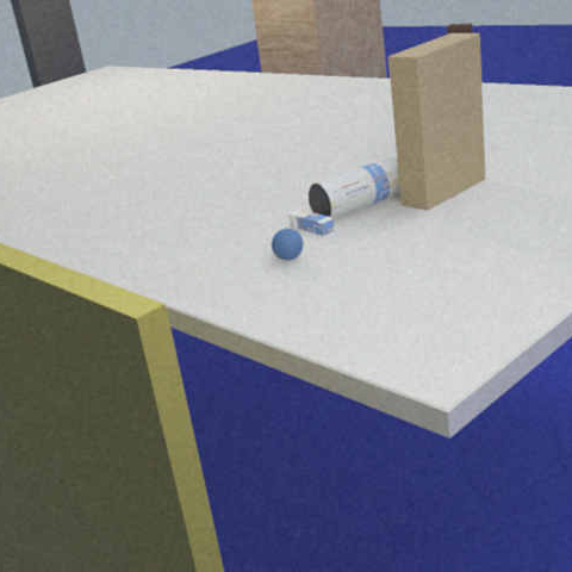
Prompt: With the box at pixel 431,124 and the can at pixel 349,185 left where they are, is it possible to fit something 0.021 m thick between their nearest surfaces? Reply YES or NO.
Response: NO.

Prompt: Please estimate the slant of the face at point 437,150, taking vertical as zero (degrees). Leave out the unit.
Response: 0

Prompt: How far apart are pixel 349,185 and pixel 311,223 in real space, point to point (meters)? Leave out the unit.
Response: 0.078

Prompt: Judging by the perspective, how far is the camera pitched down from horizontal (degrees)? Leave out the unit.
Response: 25

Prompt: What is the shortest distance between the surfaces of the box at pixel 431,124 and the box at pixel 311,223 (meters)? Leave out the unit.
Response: 0.112

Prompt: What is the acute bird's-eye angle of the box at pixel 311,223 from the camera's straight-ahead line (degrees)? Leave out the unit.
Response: 36

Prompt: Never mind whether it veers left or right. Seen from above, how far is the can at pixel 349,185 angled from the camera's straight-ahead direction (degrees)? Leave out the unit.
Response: 62

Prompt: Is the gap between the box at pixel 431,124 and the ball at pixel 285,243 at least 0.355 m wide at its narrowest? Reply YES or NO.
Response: NO.

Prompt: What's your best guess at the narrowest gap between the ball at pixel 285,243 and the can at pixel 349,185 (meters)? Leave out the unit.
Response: 0.090

